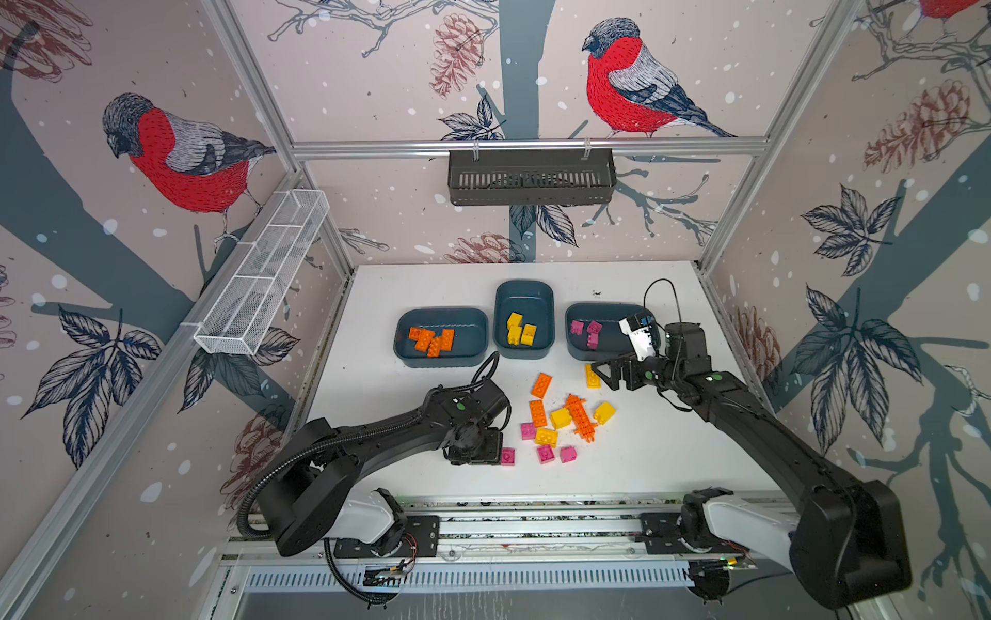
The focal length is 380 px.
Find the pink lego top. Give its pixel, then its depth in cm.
(594, 327), 106.5 cm
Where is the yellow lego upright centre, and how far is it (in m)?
(529, 331), 1.054 m
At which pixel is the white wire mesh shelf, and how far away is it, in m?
(261, 266), 0.812 m
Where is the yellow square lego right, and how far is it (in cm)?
(603, 413), 89.7 cm
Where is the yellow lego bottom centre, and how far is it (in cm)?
(544, 437), 87.2 cm
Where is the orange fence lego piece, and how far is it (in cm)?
(585, 427), 88.1 cm
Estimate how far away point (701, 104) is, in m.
0.910
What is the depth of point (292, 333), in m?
0.992
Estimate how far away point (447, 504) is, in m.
0.811
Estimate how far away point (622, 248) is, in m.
1.248
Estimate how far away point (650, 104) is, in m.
0.918
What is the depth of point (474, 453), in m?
0.718
